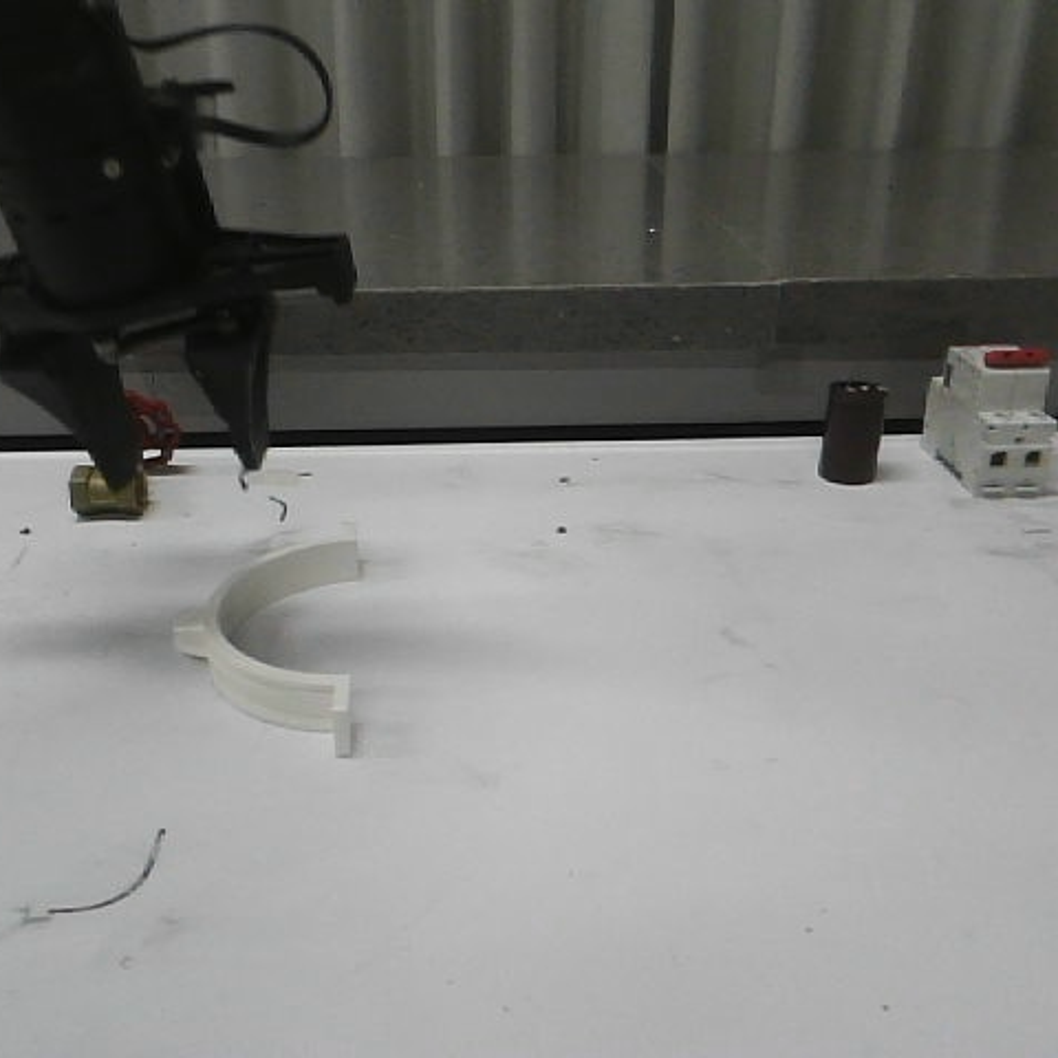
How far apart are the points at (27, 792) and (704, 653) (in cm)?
25.7
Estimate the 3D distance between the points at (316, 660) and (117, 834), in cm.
11.5
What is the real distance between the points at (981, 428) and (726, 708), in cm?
25.9
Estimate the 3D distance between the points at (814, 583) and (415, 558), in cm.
18.7
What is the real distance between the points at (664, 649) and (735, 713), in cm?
4.9
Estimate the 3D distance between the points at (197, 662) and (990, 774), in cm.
29.8
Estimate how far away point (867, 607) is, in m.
0.475
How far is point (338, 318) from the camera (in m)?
0.621
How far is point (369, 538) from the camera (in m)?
0.545
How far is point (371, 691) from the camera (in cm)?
42.1
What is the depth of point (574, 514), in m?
0.570
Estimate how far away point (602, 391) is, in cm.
65.8
